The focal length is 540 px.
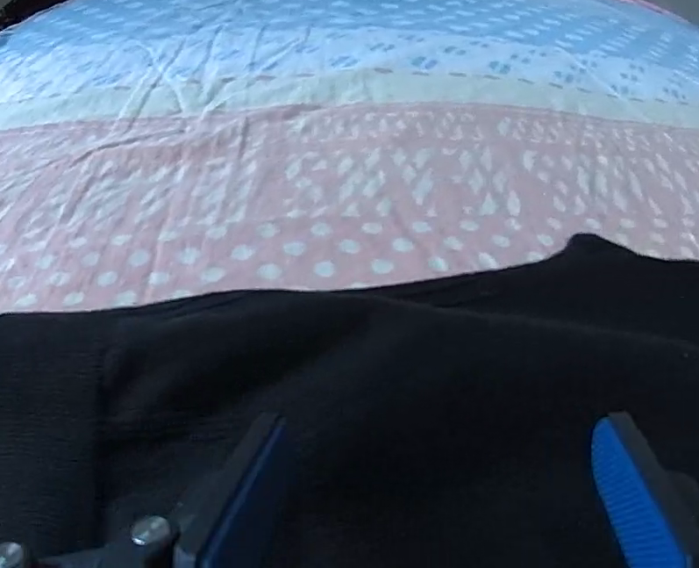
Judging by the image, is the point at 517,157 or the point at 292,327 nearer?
the point at 292,327

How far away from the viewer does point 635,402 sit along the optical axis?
146mm

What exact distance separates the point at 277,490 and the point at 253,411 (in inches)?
1.90

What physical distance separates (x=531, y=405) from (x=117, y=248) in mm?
180

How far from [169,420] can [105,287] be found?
83 mm

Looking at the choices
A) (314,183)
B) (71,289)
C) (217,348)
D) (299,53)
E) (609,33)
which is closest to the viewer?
(217,348)

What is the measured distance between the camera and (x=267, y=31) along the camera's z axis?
502mm

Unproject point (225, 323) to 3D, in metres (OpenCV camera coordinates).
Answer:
(-0.039, 0.012, 0.162)

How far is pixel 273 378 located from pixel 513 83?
35.4cm

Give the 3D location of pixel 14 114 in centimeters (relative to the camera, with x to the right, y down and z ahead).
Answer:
(-26.8, -12.8, 34.3)

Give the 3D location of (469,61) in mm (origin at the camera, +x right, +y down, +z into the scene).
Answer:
(103, -202, 444)

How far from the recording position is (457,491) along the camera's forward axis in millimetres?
129

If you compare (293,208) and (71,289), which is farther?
(293,208)

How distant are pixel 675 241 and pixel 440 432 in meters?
0.189

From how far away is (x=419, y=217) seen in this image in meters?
0.244

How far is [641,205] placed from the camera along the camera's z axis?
266 millimetres

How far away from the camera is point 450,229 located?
9.37 inches

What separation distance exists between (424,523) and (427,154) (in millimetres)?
219

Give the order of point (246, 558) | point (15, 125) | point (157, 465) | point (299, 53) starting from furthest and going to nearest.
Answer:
point (299, 53) > point (15, 125) > point (157, 465) > point (246, 558)

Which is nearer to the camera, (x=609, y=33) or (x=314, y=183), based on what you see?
(x=314, y=183)

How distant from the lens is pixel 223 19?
55.0 cm

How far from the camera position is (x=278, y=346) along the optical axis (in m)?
0.160

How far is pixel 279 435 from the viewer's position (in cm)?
10.4
